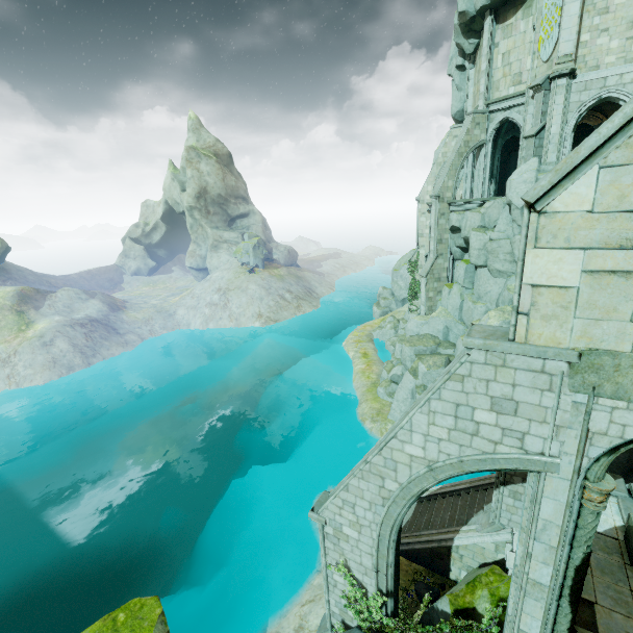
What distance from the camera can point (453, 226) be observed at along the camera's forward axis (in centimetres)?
2610

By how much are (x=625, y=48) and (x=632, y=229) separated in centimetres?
2108

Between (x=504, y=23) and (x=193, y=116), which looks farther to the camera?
(x=193, y=116)

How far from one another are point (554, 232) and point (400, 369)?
2271cm

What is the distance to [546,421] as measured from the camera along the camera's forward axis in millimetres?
5563

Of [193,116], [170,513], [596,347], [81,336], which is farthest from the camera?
[193,116]

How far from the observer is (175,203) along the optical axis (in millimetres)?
64946

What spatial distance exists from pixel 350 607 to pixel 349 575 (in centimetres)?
131

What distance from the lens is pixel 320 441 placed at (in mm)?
23253

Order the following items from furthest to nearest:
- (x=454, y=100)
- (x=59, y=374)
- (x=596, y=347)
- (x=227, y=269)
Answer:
(x=227, y=269)
(x=59, y=374)
(x=454, y=100)
(x=596, y=347)

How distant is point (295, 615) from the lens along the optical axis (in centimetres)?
1281

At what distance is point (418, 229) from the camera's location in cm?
3449

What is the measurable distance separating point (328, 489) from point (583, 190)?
18638 mm

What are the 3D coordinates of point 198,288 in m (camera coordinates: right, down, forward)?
(-18.76, -4.38, 53.25)

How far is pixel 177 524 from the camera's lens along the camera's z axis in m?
22.4

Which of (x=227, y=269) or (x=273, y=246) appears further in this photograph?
(x=273, y=246)

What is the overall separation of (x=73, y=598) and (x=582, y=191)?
103 feet

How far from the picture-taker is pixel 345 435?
77.7 ft

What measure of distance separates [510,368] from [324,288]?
58.7 m

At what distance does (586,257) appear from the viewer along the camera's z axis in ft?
15.3

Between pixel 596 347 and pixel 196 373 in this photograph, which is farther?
pixel 196 373

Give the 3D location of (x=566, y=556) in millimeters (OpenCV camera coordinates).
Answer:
(4748, 4550, 6228)

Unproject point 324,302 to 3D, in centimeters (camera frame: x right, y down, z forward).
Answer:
(138, -247, 5843)
